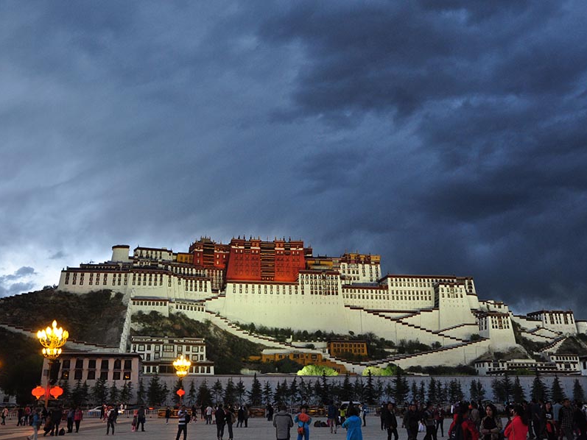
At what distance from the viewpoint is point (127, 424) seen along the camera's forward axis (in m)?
30.2

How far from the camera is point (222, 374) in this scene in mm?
60297

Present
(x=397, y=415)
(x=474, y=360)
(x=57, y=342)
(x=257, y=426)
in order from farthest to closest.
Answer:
1. (x=474, y=360)
2. (x=397, y=415)
3. (x=257, y=426)
4. (x=57, y=342)

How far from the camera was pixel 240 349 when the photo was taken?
73848mm

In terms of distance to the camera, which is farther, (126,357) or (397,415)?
(126,357)

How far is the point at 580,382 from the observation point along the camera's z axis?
66801mm

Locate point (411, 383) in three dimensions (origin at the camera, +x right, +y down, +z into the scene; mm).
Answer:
(14650, 20397, 64577)

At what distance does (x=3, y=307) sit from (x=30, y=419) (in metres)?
48.5

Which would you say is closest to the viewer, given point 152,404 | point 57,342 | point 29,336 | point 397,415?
point 57,342

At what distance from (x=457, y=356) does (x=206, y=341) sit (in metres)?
37.3

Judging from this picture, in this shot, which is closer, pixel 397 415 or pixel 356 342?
pixel 397 415

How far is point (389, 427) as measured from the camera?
622 inches

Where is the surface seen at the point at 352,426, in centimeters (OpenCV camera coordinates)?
(123, 430, 1083)

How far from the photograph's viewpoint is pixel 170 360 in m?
63.5

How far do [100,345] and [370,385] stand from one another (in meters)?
33.7

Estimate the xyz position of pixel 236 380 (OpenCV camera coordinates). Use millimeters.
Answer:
(-6455, 18287, 59637)

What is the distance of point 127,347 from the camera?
6845cm

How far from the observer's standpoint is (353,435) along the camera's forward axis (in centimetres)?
1082

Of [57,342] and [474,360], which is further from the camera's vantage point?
[474,360]

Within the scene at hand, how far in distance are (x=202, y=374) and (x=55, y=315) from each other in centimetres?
2643

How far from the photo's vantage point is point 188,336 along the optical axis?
241 feet

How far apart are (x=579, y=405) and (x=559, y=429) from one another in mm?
864

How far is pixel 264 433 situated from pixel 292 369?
154ft
